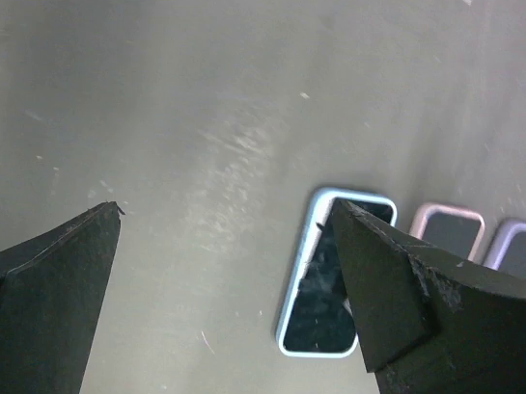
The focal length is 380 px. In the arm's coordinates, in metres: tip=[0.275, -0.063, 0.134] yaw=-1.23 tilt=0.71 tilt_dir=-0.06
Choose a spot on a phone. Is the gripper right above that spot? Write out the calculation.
Phone: at (317, 324)
Where the gripper would land: (170, 154)
Gap right in the picture ≈ 0.121 m
Gap up in the picture ≈ -0.159 m
Picture right, in the arm's axes = (cos(yaw), sin(yaw)) = (cos(-1.23), sin(-1.23)) = (0.334, -0.942)
Picture up, in the arm's axes = (-sin(yaw), cos(yaw)) = (0.942, 0.334)
Move = gap right × picture right + gap up × picture up = 0.121 × (0.334, -0.942) + (-0.159) × (0.942, 0.334) = (-0.109, -0.167) m
Target = tip + move = (0.275, -0.063) + (-0.109, -0.167) = (0.166, -0.230) m
Distance to move = √((-0.109)² + (-0.167)²) = 0.199 m
Lined up (within 0.02 m)? 0.199 ≥ 0.02, so no
